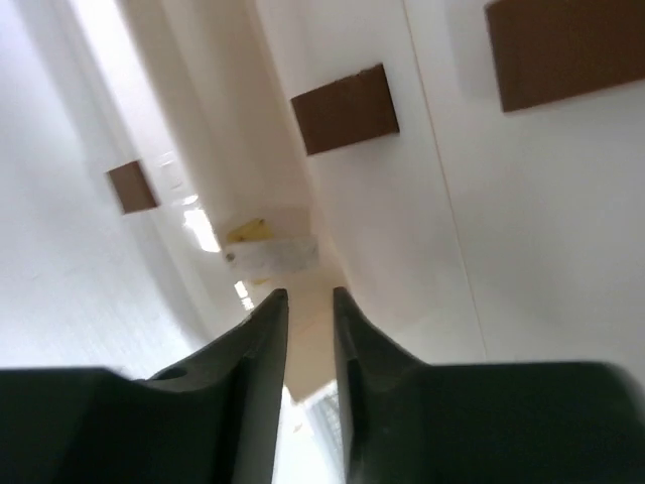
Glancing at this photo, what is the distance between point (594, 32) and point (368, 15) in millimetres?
62

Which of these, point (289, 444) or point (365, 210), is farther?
point (289, 444)

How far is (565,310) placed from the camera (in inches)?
3.93

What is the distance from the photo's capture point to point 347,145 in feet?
0.423

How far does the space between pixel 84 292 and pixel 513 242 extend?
203mm

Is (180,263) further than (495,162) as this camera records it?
Yes

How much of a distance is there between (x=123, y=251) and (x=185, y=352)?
2.72 inches

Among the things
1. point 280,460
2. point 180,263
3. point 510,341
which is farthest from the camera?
point 280,460

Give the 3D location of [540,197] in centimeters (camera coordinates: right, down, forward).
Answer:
(4.9, -1.1, 8.9)

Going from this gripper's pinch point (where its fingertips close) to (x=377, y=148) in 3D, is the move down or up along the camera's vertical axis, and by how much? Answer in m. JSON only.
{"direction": "up", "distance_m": 0.050}

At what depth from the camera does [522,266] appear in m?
0.104

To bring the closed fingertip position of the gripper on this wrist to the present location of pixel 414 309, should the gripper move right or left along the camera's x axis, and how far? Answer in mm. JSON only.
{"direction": "right", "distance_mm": 41}

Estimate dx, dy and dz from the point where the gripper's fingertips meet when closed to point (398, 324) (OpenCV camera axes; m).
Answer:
(0.037, 0.015, 0.023)

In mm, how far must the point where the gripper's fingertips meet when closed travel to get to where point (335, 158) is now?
53

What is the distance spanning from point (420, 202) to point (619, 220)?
0.054 m

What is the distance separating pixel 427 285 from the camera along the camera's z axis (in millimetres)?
144

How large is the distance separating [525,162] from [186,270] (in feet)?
0.623

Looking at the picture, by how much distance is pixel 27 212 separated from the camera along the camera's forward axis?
7.46 inches

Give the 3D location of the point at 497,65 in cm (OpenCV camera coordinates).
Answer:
(3.4, -3.6, 7.8)

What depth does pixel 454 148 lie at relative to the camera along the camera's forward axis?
4.08 inches

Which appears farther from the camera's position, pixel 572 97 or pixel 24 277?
pixel 24 277

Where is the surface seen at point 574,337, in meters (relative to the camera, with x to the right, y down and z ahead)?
(0.064, 0.024, 0.101)

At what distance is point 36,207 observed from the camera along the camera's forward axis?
7.53 inches

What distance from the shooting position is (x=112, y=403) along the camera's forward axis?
39mm

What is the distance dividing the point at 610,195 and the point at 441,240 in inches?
2.09

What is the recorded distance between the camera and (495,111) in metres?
0.089

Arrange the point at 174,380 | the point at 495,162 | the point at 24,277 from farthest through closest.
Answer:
1. the point at 24,277
2. the point at 495,162
3. the point at 174,380
